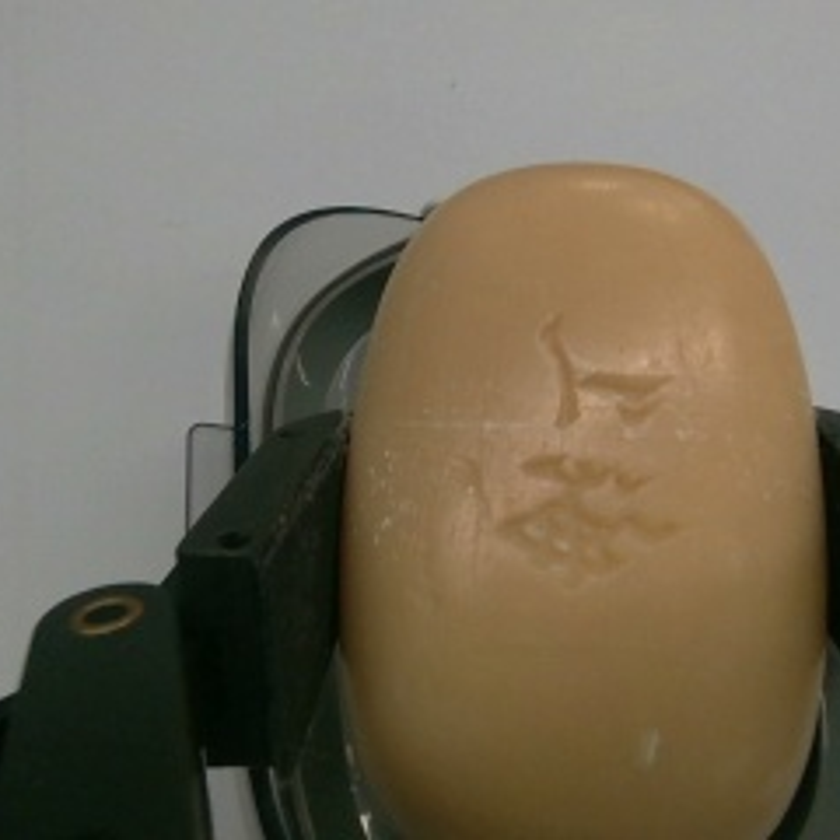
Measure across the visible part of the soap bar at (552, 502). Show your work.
Physical size: about 5.3 cm
Edges: (348, 502), (820, 502)
Apparent size = 820 - 348 = 472 px
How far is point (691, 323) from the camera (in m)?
0.09
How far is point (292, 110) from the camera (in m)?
0.23
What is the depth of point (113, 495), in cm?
16.7
